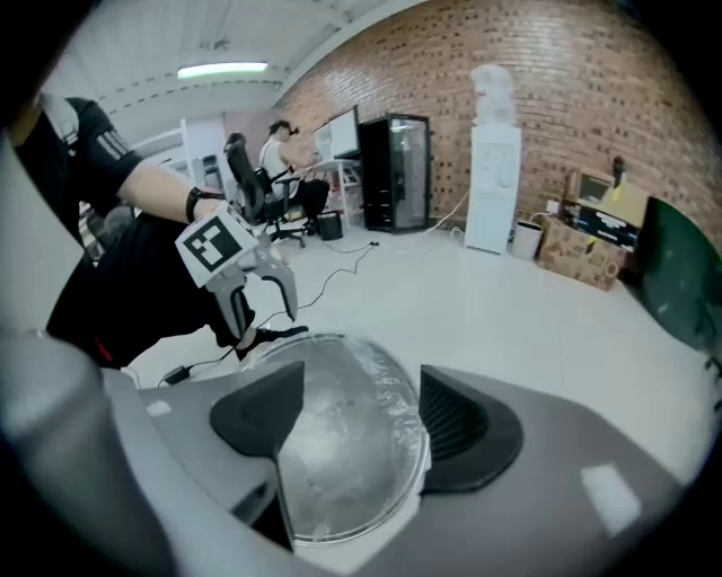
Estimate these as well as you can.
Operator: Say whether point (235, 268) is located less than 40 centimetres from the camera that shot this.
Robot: Yes
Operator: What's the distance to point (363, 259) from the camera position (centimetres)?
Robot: Around 115.5 centimetres
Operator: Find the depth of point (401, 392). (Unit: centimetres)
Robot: Around 17.5 centimetres
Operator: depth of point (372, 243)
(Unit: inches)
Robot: Around 51.2 inches
